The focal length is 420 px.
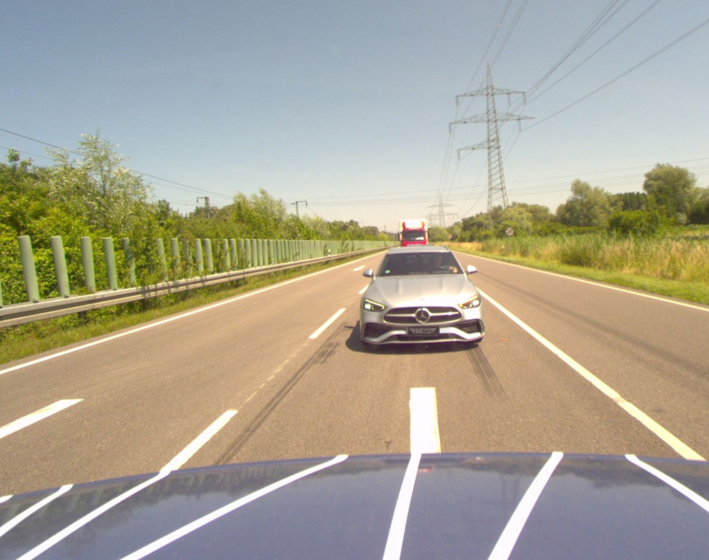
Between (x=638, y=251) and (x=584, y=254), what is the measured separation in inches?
135

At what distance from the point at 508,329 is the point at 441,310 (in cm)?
230

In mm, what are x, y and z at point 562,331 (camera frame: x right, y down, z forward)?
(3659, 909, 6923)

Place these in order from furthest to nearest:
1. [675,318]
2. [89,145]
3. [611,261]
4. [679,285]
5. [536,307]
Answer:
[611,261] > [89,145] > [679,285] > [536,307] > [675,318]

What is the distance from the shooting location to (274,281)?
18.7 meters

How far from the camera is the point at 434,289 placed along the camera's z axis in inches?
254

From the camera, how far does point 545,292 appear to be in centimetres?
1180

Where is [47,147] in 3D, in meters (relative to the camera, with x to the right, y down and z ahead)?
(-12.51, -5.60, 19.10)

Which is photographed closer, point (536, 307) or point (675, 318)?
point (675, 318)

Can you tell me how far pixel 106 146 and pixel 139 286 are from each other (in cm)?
623

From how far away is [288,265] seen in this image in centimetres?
2225

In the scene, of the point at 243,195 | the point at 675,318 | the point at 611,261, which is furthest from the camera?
the point at 243,195

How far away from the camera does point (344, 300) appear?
12470mm

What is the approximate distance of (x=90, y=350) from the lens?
8242mm

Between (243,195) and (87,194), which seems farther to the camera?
(243,195)

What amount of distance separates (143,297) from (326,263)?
72.7ft

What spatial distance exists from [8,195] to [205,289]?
209 inches

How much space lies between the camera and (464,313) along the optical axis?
6.03 metres

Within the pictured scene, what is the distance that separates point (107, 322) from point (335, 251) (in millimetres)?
26531

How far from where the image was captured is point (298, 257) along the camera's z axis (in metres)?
25.2

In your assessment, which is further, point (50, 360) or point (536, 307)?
point (536, 307)

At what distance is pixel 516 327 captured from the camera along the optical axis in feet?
24.6

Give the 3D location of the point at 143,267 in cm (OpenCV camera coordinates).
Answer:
(-524, -38, 1166)
